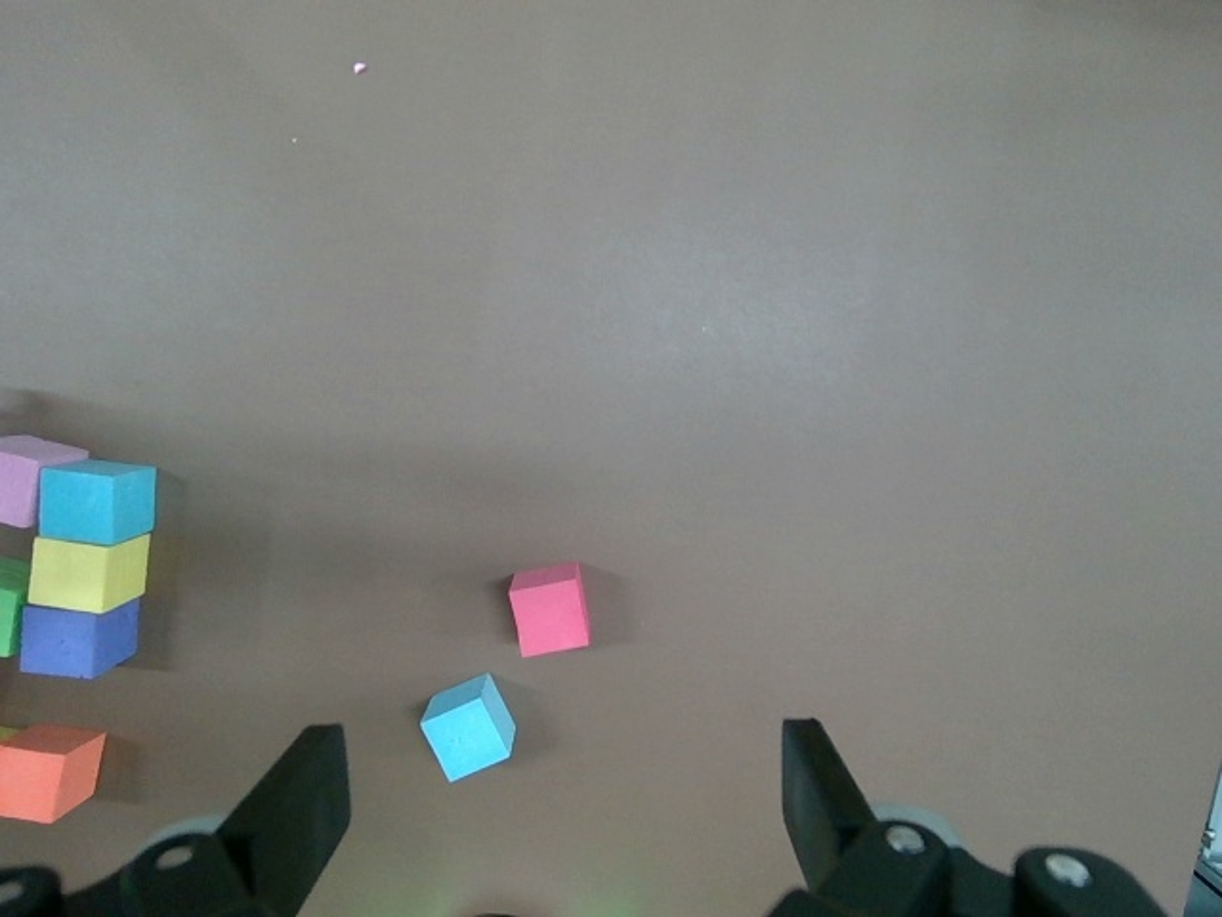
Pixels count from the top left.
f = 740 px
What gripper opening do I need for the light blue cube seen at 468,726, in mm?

I'd say 70 millimetres.

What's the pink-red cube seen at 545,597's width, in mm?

Around 60 millimetres across.

